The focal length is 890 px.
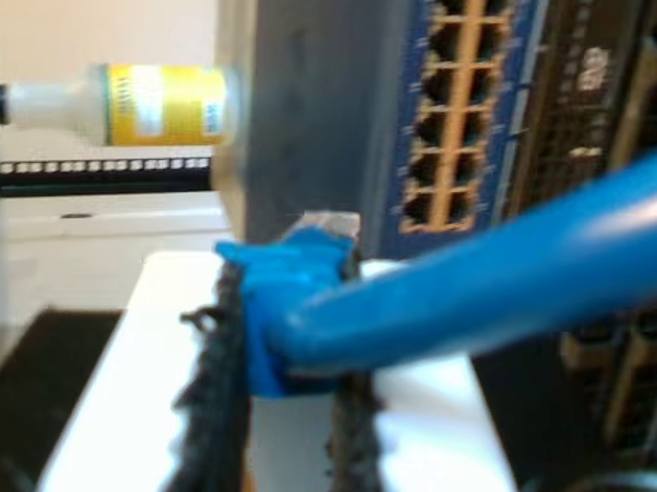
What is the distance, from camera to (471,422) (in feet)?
0.25

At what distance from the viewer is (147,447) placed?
0.238 ft

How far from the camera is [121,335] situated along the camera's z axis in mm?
89

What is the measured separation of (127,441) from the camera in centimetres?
7.3

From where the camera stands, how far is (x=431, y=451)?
0.07 metres

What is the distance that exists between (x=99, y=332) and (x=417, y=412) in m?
0.03

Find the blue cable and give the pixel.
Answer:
[538, 264]

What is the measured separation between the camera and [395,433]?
0.07 m

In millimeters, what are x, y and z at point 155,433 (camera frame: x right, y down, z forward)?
(-15, 16, 74)

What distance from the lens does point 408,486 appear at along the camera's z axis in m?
0.07

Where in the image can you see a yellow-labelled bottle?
[144, 105]

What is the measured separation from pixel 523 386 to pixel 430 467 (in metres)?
0.02

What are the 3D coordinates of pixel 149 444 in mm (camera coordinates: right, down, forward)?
(-15, 16, 73)

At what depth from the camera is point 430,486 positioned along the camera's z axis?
69 millimetres
